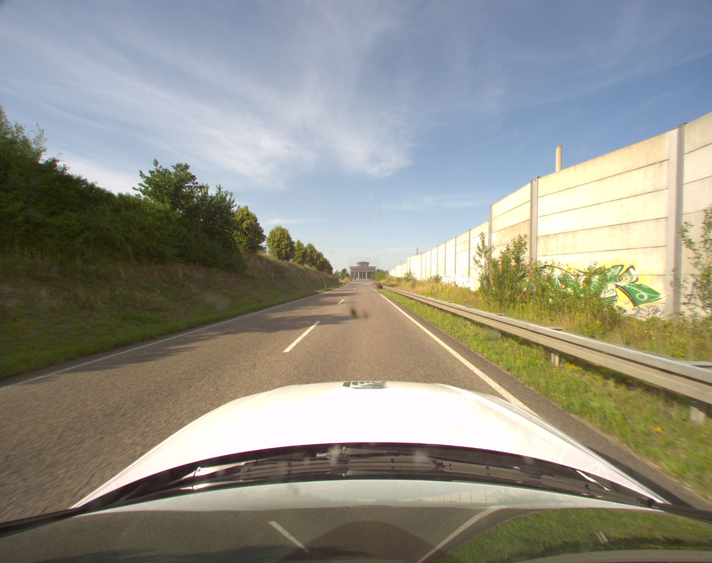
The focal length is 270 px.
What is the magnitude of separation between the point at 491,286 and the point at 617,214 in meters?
5.39

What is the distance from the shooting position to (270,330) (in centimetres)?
821

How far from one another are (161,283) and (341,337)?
12.5m

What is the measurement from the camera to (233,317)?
37.5ft

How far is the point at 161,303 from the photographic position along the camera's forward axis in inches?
489

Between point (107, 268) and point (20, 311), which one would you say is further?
point (107, 268)

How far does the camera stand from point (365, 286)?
135 ft

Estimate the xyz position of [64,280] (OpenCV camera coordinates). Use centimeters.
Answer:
(-1112, 1, 999)

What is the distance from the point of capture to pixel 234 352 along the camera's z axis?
5734 mm

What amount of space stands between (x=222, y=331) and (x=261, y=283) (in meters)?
19.7

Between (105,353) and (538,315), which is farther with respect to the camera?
(538,315)

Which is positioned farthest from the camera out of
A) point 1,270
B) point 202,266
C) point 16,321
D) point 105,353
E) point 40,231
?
point 202,266

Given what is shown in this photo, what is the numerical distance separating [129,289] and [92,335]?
4625 millimetres

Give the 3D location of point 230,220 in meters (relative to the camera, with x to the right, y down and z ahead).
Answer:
(-11.44, -5.16, 23.29)

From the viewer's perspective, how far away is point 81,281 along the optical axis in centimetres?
1057

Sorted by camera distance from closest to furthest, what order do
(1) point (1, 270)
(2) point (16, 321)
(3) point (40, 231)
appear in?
1. (2) point (16, 321)
2. (1) point (1, 270)
3. (3) point (40, 231)

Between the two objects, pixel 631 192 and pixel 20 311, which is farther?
pixel 631 192

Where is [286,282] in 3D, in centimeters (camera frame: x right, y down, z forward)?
(-980, 35, 3523)

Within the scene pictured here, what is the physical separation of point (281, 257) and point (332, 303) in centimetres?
3571

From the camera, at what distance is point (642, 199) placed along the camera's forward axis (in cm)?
1004

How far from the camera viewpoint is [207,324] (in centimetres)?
964

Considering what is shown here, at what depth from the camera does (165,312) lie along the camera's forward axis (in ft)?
39.4

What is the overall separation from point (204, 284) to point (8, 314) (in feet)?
34.5
